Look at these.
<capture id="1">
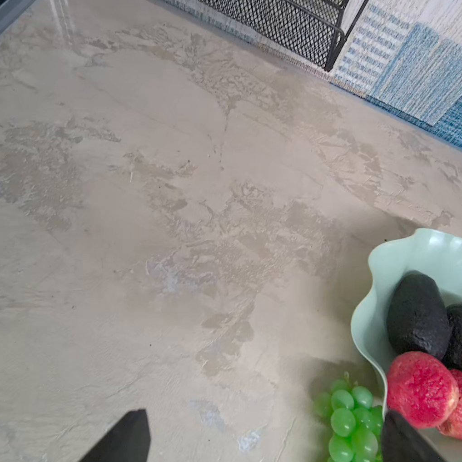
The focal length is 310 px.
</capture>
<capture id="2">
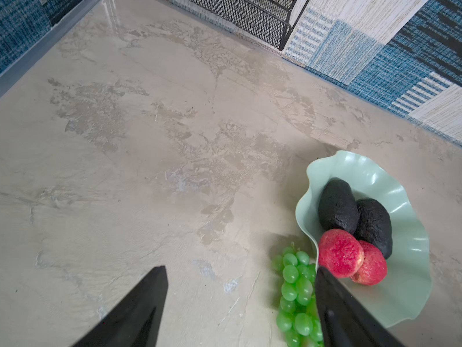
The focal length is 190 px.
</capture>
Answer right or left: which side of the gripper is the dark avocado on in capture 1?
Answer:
right
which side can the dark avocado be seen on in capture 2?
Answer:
right
